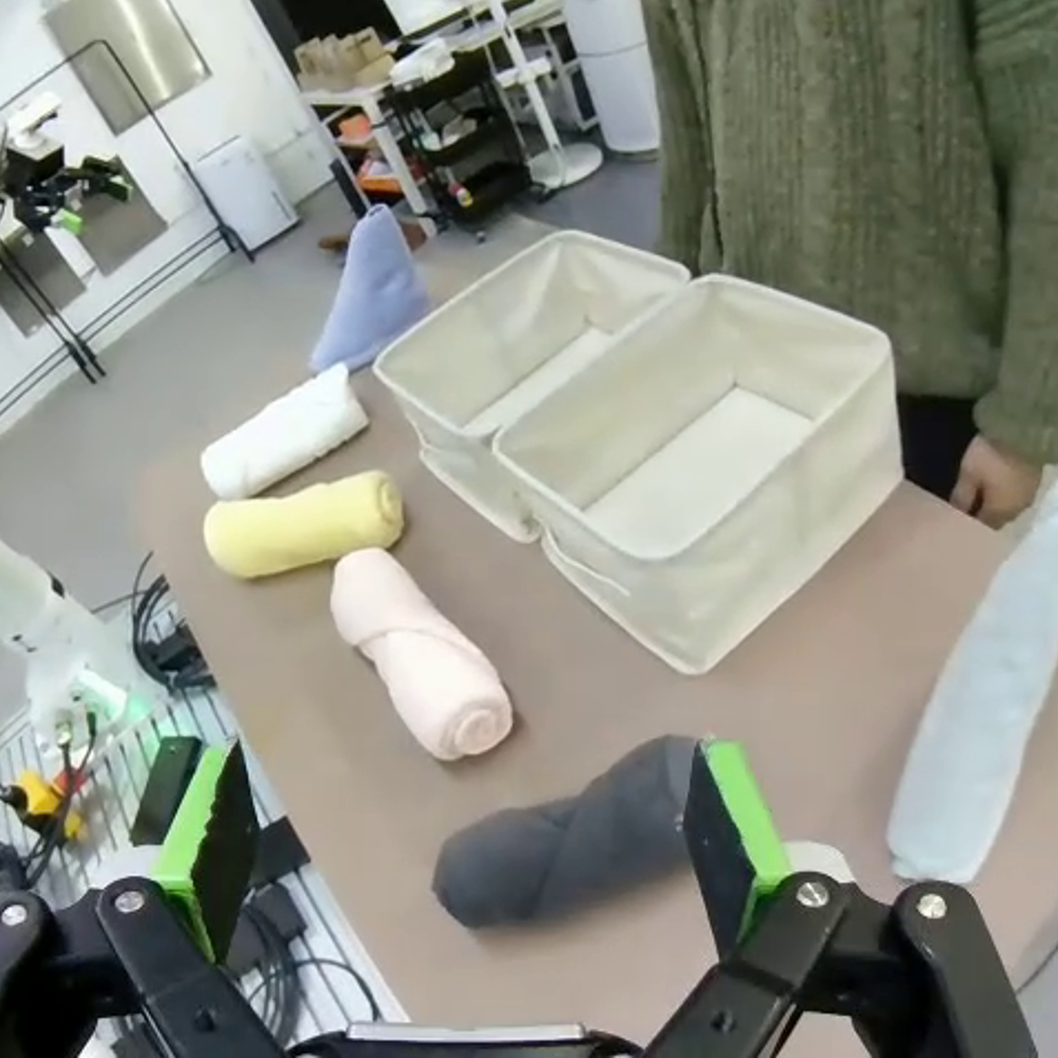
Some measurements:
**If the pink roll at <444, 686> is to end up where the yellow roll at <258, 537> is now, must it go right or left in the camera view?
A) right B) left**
B

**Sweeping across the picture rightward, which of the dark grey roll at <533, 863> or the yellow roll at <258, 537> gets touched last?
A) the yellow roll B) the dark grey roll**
B

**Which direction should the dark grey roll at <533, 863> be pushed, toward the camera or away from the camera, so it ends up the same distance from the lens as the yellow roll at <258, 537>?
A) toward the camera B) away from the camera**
B

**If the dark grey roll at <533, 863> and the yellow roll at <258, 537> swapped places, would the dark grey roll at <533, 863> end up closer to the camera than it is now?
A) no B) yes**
A

